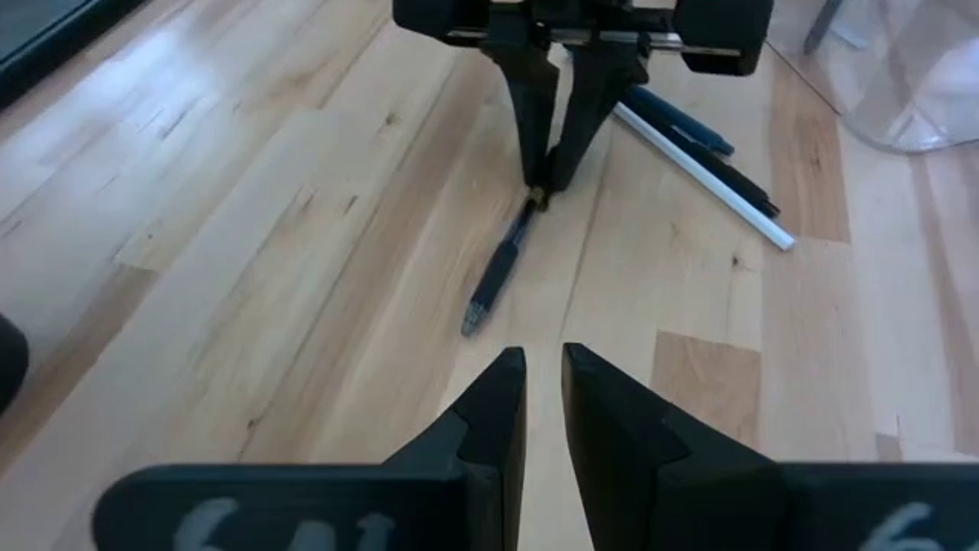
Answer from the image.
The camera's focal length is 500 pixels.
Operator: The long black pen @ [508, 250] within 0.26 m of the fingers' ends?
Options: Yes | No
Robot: Yes
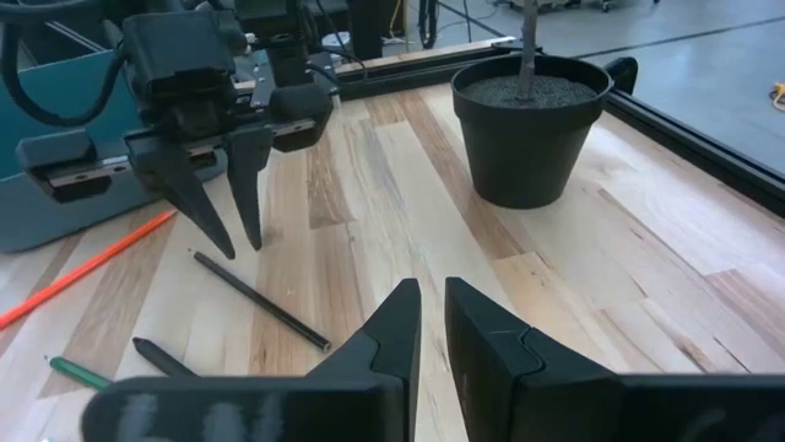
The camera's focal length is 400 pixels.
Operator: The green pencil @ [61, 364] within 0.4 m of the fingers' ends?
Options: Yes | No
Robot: Yes
